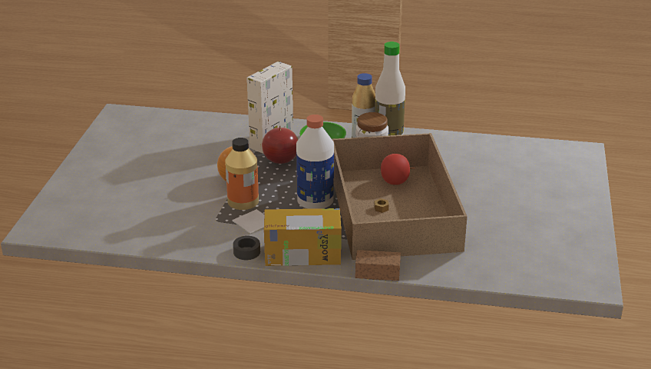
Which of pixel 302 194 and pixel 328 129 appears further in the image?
pixel 328 129

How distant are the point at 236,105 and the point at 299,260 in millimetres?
2563

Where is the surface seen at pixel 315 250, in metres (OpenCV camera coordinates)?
(-0.018, 0.114, 1.786)

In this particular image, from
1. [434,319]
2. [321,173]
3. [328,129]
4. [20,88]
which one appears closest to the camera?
[321,173]

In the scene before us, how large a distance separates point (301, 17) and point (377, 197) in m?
3.23

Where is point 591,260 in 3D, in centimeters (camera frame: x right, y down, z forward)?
(46.4, 13.3, 181.3)

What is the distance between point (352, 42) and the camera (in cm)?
409.9

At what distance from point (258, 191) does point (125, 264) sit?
0.29 metres

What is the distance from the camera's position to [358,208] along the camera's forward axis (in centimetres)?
194.9

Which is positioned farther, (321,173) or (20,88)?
(20,88)

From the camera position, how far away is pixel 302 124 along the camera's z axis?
2.24m

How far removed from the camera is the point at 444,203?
1.95 m

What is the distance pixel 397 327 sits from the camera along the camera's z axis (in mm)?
3083

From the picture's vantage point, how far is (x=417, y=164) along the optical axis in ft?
6.82

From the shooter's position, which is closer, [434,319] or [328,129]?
[328,129]

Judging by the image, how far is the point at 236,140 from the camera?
191.1cm

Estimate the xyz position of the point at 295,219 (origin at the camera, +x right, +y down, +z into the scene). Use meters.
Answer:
(-0.051, 0.060, 1.787)

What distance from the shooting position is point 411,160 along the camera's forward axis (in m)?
2.07

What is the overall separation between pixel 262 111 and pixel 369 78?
22.4cm

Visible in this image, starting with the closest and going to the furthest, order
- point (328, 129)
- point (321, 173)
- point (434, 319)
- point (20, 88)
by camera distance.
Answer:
point (321, 173), point (328, 129), point (434, 319), point (20, 88)

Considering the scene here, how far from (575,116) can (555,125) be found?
0.12 meters

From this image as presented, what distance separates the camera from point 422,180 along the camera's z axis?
2.04 metres

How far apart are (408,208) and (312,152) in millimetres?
214
